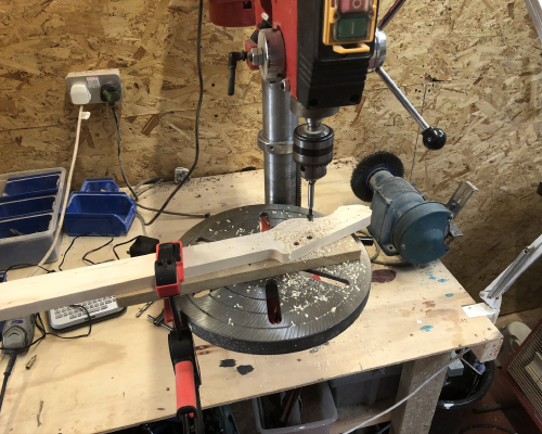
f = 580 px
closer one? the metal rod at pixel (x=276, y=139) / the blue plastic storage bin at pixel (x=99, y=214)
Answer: The metal rod
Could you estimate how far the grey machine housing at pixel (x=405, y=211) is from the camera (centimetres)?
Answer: Approx. 117.2 cm
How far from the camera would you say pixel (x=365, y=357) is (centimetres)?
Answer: Approx. 104.7 cm
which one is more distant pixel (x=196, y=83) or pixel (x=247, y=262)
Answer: Pixel (x=196, y=83)
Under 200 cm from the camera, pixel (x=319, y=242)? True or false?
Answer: True
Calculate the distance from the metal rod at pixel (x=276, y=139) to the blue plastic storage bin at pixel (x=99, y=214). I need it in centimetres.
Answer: Approx. 46.3 cm
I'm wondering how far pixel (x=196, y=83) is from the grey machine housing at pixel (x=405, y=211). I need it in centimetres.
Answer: Approx. 60.7 cm
